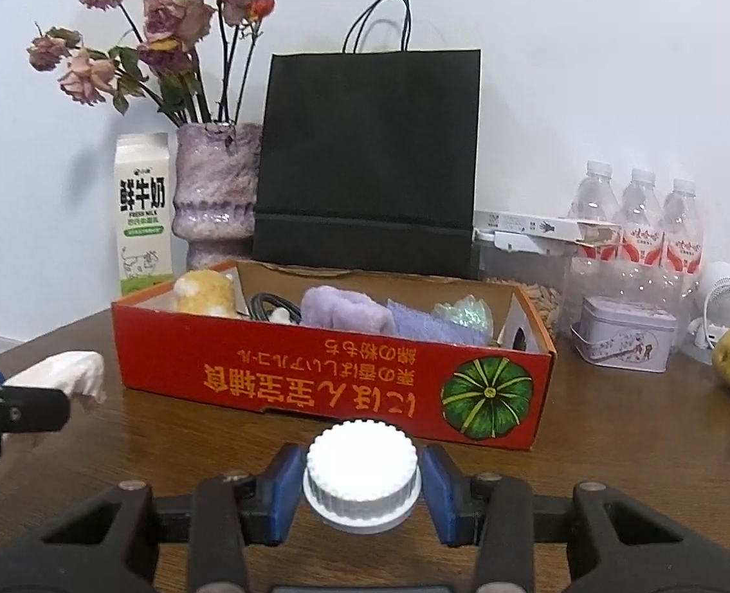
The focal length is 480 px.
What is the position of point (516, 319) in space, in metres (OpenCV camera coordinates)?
(0.145, 0.020, 0.441)

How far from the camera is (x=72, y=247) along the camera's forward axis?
78.0cm

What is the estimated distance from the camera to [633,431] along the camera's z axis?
12.83 inches

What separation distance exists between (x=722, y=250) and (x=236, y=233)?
2.150 ft

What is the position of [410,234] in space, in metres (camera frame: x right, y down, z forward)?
(0.049, -0.068, 0.518)

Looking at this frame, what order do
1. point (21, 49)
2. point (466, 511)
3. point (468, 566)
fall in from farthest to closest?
point (21, 49), point (468, 566), point (466, 511)

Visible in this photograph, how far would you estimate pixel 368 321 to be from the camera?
0.30 meters

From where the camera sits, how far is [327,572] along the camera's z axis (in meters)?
0.19

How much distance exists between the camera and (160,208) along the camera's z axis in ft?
1.82

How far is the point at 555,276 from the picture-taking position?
0.50 meters

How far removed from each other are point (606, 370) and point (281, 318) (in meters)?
0.34

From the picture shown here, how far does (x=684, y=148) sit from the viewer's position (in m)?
0.52

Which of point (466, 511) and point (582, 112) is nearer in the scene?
point (466, 511)

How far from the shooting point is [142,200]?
54.4 centimetres

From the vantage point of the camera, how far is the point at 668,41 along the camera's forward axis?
48.9 cm

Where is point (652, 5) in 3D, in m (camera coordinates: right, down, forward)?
(0.393, -0.416, 0.482)

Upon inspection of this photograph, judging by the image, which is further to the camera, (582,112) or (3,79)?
(3,79)

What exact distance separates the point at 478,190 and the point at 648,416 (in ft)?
1.19

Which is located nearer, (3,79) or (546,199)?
(546,199)

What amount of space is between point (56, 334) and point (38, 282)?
466mm

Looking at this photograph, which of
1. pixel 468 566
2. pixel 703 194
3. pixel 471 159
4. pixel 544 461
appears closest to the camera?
pixel 468 566

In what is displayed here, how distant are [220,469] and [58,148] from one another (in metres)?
0.80

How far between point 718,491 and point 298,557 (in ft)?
0.91
